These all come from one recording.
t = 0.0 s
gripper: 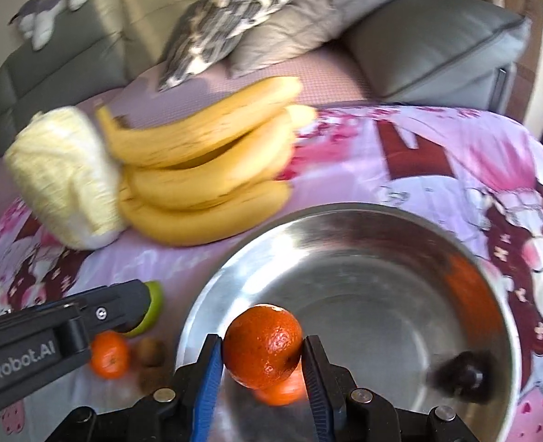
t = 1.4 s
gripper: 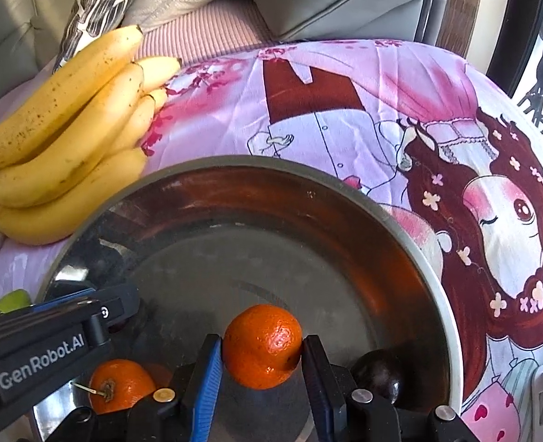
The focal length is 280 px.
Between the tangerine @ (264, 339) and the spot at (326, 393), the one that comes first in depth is the spot at (326, 393).
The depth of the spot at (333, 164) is 18 cm.
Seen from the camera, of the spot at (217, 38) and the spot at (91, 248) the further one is the spot at (217, 38).
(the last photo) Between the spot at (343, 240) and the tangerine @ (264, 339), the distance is 6 cm.
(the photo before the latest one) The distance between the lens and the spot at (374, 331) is 18 cm.
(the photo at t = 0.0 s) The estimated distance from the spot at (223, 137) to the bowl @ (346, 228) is 12 cm.
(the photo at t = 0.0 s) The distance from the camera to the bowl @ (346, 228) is 21 cm.
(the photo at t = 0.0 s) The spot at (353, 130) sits 32 cm from the camera.
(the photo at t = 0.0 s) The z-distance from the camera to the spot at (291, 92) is 22 cm.
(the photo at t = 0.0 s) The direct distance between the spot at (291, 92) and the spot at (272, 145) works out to 5 cm.
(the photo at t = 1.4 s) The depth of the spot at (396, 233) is 12 cm.
